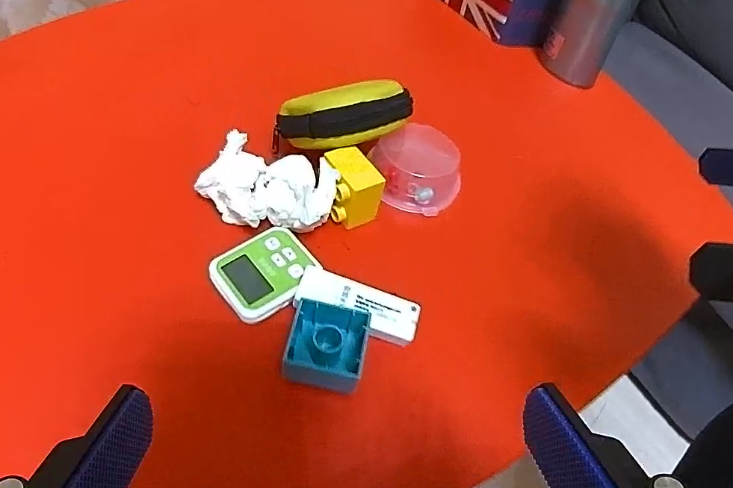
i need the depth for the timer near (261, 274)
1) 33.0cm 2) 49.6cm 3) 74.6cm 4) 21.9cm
4
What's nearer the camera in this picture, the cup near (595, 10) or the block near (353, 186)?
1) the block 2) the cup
1
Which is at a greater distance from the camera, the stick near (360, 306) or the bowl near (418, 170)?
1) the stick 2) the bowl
2
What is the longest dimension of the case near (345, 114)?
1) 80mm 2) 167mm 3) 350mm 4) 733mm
1
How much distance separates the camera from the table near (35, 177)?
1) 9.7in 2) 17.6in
1
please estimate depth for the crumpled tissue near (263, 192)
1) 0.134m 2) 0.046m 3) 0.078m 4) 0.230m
4
